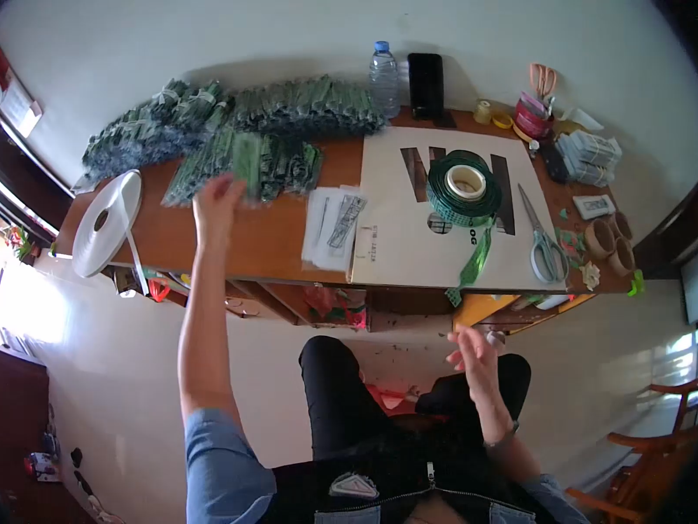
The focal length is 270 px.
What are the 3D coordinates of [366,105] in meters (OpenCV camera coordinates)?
(0.045, -0.347, 0.521)

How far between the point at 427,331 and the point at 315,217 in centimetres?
85.9

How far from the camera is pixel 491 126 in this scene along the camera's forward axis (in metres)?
0.538

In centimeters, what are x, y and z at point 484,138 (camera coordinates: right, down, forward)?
(32.6, -28.7, 52.8)

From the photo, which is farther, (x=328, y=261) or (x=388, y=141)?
(x=388, y=141)

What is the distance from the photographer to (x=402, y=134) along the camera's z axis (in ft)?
1.788

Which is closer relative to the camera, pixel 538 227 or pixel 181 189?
pixel 538 227

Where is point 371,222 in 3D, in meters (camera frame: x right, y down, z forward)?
(0.040, -0.068, 0.461)

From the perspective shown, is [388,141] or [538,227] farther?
[388,141]

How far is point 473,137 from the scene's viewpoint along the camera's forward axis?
52.8 cm

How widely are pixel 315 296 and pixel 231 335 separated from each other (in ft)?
1.338

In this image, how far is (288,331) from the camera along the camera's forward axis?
1146 mm

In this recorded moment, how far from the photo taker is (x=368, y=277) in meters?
0.421

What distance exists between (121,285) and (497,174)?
151.0cm

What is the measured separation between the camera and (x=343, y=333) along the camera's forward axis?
1123 millimetres

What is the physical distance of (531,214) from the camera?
0.431 m

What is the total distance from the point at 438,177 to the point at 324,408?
527 mm

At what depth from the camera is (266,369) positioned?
3.190 feet

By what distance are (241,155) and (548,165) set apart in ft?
2.191

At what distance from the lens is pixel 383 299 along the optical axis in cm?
111.9

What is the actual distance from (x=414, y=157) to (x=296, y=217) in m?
0.272
